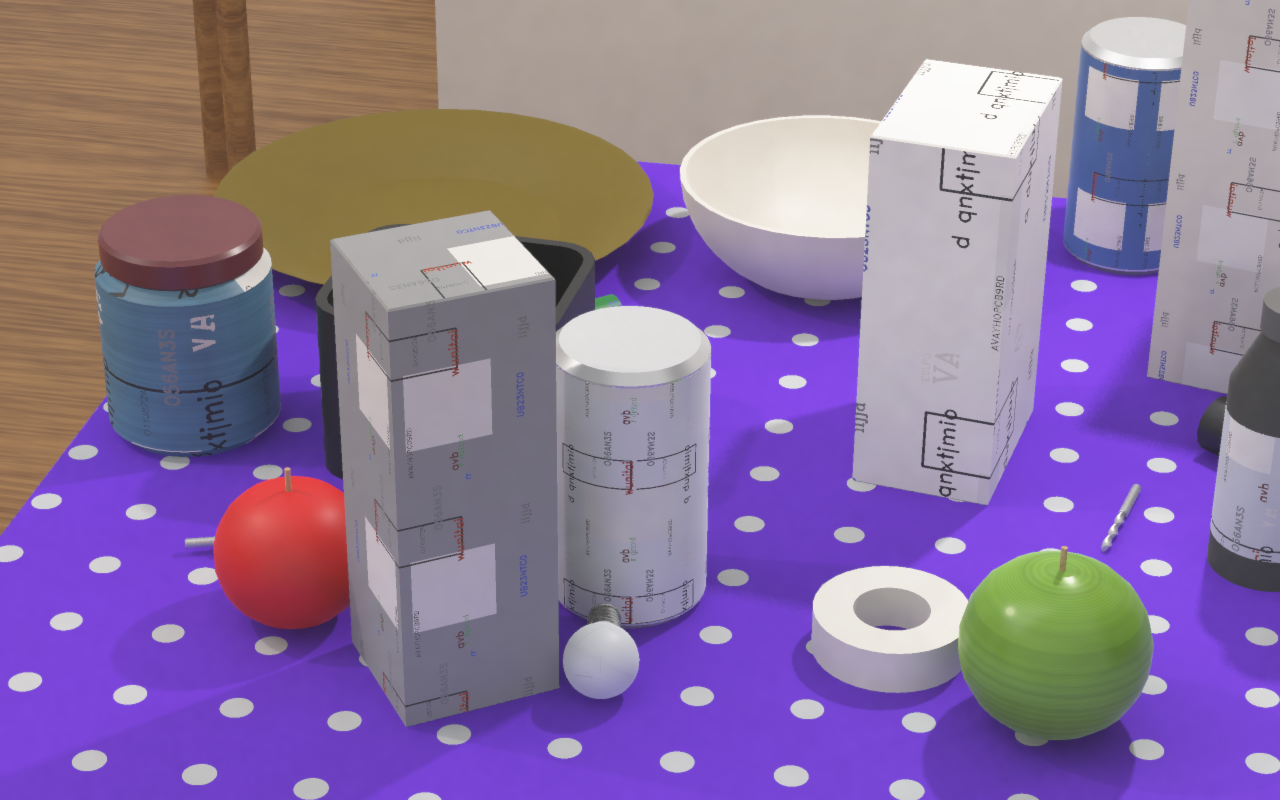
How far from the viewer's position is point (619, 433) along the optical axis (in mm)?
1082

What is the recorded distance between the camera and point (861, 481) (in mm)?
1237

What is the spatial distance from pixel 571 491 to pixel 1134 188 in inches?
16.98

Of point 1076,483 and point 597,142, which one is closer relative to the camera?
point 1076,483

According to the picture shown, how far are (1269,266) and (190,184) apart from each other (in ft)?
6.247

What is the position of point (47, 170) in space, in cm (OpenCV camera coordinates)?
(-66.2, -25.7, 302.4)

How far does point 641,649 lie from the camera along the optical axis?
1119mm

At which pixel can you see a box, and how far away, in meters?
(954, 278), 1.173 meters

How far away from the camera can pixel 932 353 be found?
1194 mm

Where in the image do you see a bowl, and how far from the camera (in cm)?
(785, 195), 146.5 cm

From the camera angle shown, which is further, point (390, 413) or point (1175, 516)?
point (1175, 516)

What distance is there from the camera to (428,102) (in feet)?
10.501

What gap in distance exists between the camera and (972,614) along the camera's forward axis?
41.40 inches

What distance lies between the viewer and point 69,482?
4.047 ft

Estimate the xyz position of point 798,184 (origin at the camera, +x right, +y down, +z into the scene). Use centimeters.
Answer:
(8.6, -11.7, 146.8)

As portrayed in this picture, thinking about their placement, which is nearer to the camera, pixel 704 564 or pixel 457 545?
pixel 457 545

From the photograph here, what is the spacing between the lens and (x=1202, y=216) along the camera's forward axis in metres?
1.276

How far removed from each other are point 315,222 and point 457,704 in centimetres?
45.9

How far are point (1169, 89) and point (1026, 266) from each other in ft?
0.697
